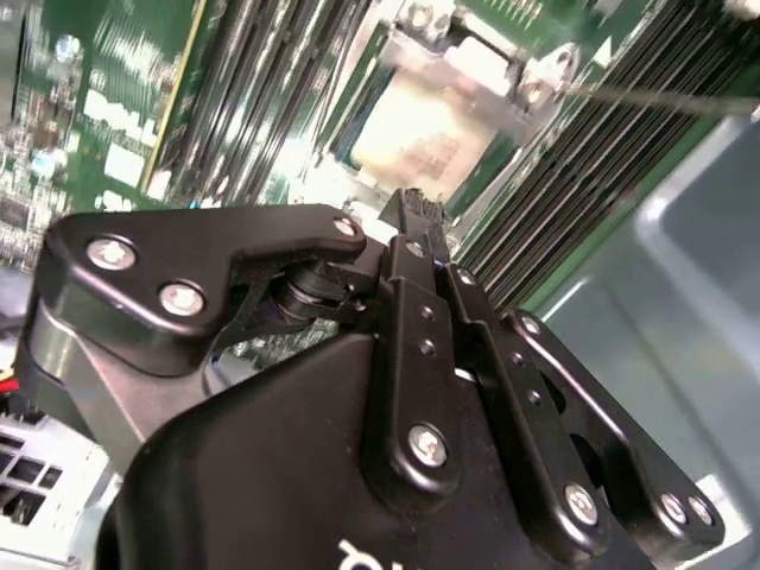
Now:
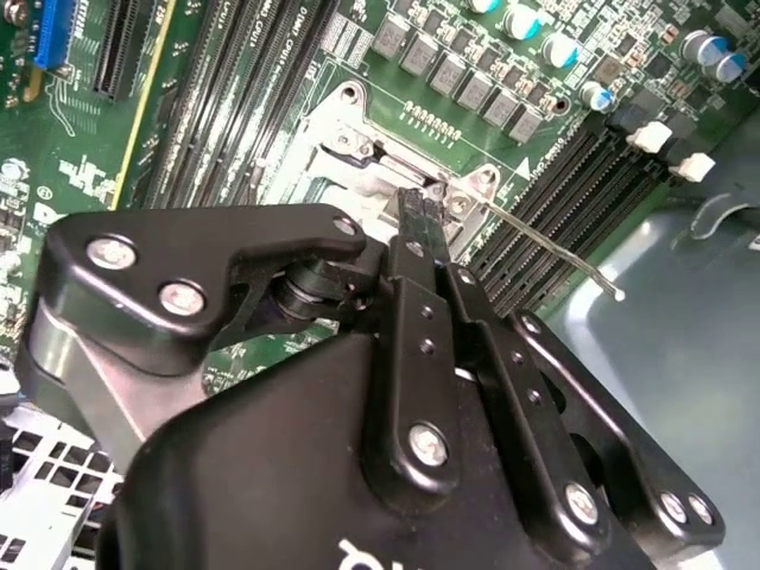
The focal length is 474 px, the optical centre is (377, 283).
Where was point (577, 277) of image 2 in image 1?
[647, 185]
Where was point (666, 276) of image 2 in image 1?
[756, 164]
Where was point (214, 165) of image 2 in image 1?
[279, 44]
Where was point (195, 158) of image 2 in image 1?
[260, 35]
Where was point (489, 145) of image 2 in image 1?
[570, 23]
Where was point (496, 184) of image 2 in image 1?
[573, 71]
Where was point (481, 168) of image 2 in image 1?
[560, 49]
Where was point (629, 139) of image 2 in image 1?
[727, 5]
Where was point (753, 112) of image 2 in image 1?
out of view
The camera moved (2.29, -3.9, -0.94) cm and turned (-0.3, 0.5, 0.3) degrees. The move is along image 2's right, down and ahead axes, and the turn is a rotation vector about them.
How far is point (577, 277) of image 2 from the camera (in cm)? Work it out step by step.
Same point in image 1: (647, 185)
Lens distortion: small
With the camera's turn undone = (647, 185) rotated by (0.3, -0.5, -0.3) degrees = (641, 181)
Parallax in y = 181 - 277 = -96 px
Pixels from centre = 181 - 283 = -102 px
Depth = (focal length * move down - pixels from centre * move ahead) / parallax = (474 * (-3.9) - (-102) * (-0.94)) / (-96) = (-1848.6 - 95.88) / (-96) = -1944.48 / (-96) = 20.3 cm
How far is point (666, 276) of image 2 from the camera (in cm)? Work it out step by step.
Same point in image 1: (756, 164)
Lens distortion: too large to triangulate
Depth ~ 16.6 cm
